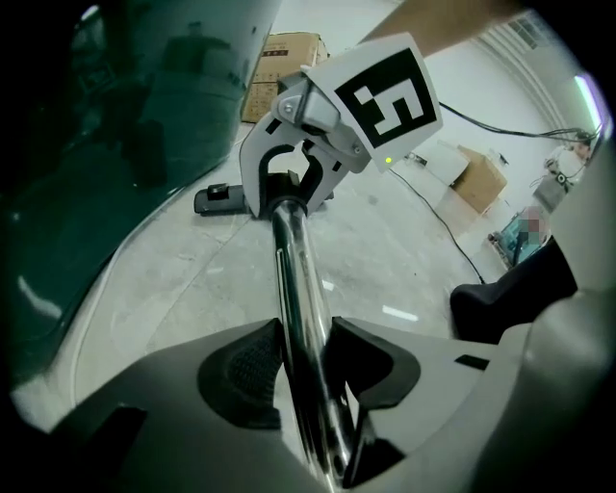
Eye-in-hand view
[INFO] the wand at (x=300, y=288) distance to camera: 0.101 meters
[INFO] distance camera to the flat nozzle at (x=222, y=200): 0.208 meters
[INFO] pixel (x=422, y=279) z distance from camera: 0.238 meters
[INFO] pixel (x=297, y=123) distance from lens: 0.090 meters
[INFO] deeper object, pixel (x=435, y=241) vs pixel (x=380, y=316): pixel (x=435, y=241)
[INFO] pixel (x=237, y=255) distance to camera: 0.189 meters
